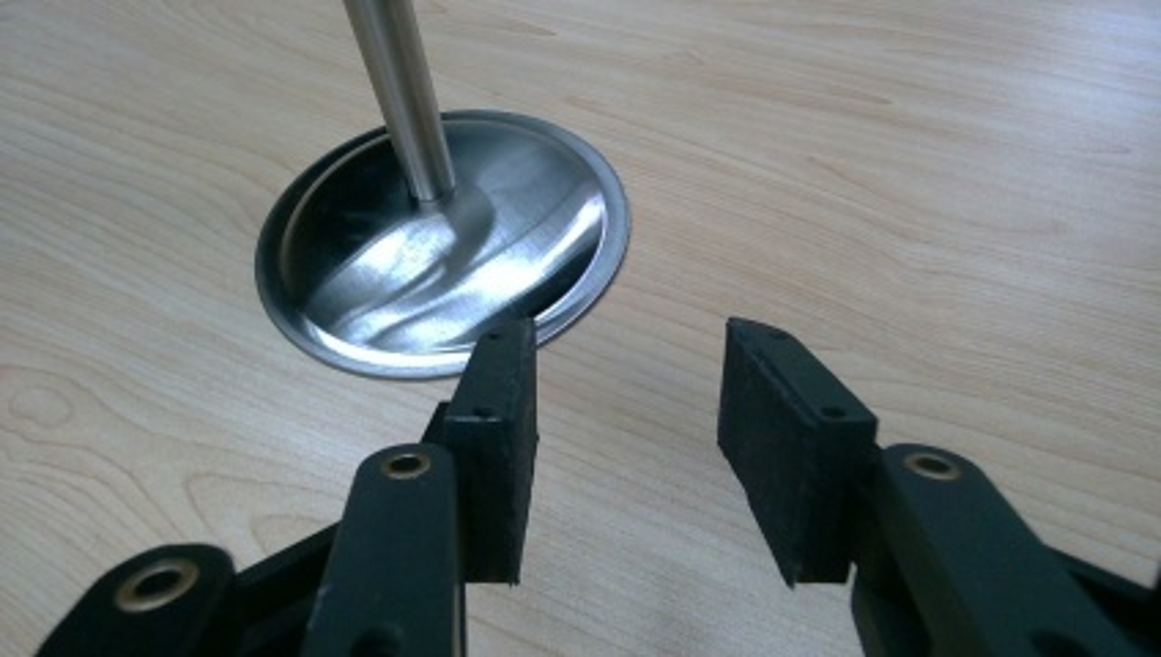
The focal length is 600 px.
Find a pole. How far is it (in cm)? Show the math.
Position in the image: (398, 94)
Edge pixels: (378, 106), (433, 87)
Size in the image = sqrt((433 - 378)**2 + (106 - 87)**2) = 58 px
True size ~ 1.9 cm
Depth = focal length * true size / size in the image = 600 * 1.9 / 58 = 19.7 cm
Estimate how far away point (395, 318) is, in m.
0.21
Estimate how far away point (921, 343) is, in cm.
20.0
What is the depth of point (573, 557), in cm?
16.3
